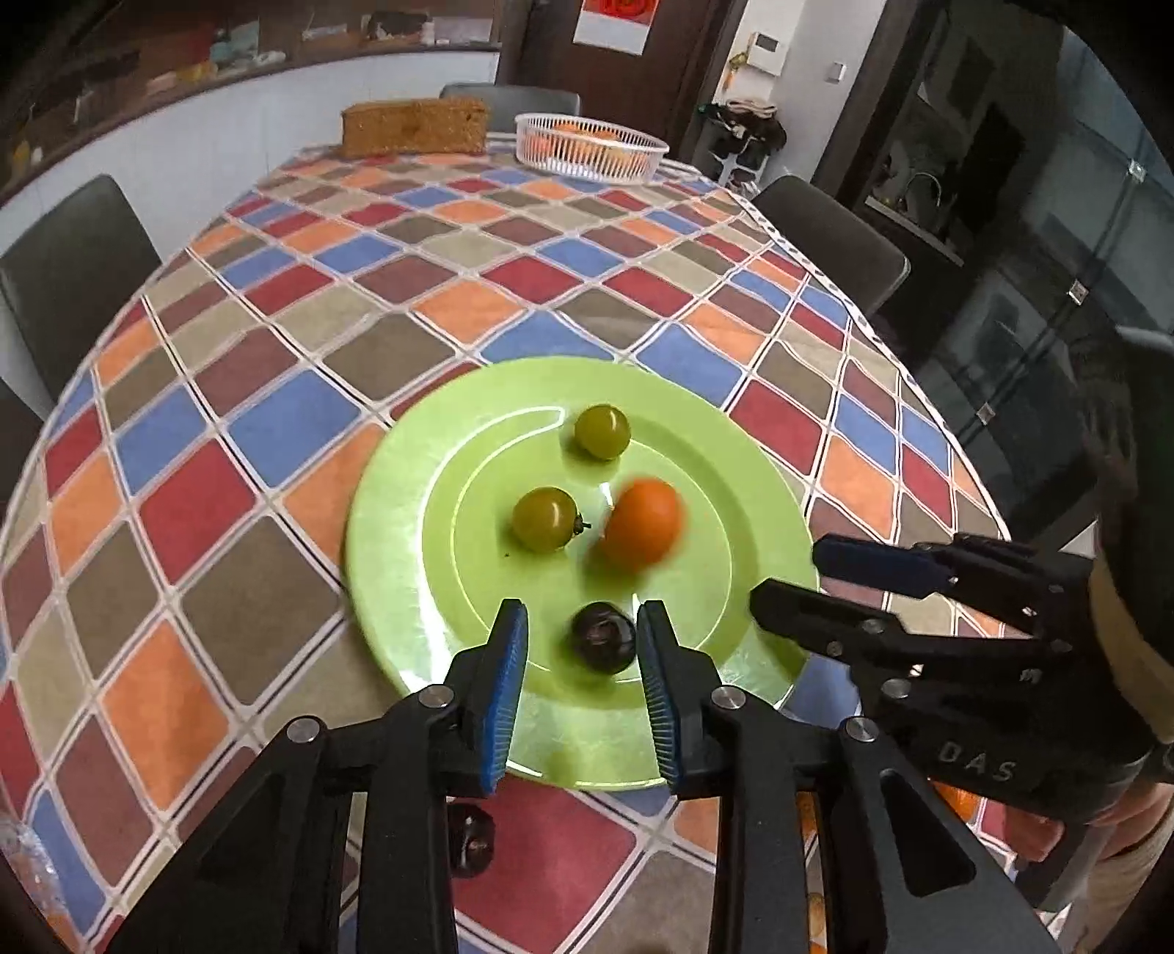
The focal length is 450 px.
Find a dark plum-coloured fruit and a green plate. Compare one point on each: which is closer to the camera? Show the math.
Dark plum-coloured fruit: at (604, 637), depth: about 15.9 cm
Green plate: at (412, 514), depth: about 18.4 cm
Comparison: 15.9 < 18.4
Closer to the camera: dark plum-coloured fruit
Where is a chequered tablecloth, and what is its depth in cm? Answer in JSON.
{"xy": [294, 309], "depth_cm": 27.1}
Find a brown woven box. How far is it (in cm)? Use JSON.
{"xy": [415, 127], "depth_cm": 51.7}
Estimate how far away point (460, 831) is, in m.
0.11
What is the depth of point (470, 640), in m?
0.16
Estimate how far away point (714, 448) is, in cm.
24.5
